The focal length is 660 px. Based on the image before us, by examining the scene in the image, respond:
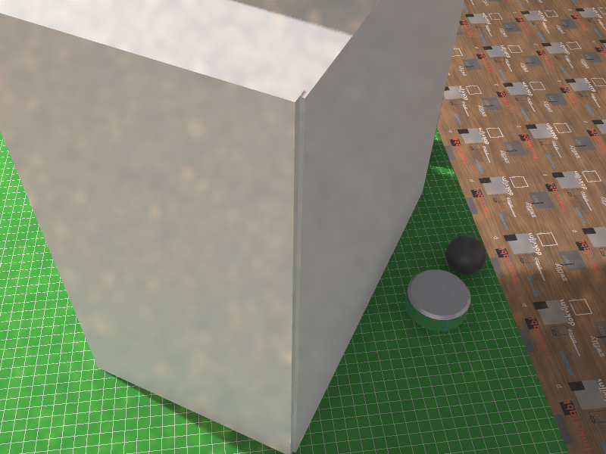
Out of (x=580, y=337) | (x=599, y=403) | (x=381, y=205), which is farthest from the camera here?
(x=580, y=337)

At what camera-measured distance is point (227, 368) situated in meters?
0.682

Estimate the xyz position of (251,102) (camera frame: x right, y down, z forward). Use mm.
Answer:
(-32, -77, 408)

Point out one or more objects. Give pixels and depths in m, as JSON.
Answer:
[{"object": "can", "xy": [437, 300], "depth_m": 0.882}, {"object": "ball", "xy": [466, 255], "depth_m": 0.916}]

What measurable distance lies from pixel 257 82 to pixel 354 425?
20.48 inches

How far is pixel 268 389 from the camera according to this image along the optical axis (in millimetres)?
674

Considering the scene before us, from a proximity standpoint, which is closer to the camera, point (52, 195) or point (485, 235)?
point (52, 195)

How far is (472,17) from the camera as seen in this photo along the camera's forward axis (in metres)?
2.598

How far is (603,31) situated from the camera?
8.366 feet

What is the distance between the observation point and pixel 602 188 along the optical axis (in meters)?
1.968

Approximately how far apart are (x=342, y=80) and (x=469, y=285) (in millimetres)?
562

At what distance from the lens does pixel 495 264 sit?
1766mm

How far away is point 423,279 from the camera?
904 mm

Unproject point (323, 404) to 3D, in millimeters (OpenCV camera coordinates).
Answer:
(25, 219, 816)

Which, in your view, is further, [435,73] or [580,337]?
[580,337]

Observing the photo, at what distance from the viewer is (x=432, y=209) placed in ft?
3.420

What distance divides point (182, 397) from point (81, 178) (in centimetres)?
34.3

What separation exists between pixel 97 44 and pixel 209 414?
0.496 metres
